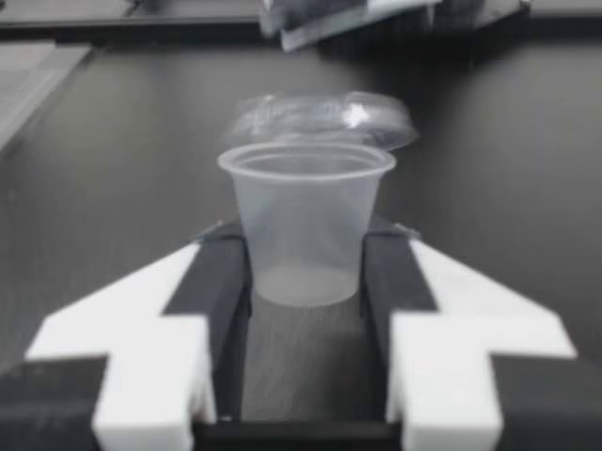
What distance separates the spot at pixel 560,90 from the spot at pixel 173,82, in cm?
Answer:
About 32.4 cm.
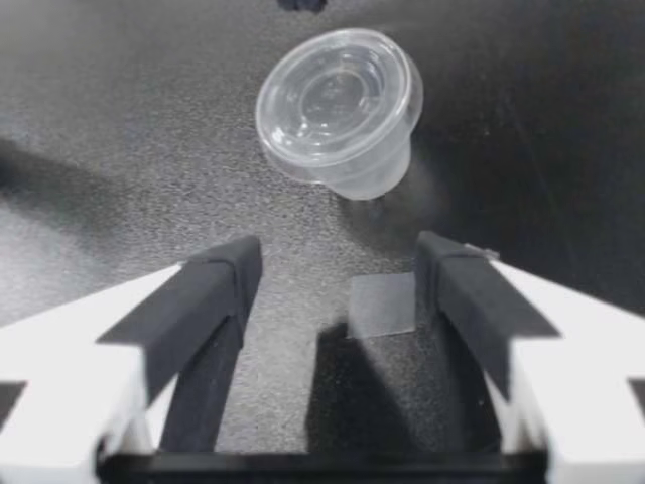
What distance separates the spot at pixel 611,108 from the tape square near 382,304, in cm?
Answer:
About 8.2 cm.
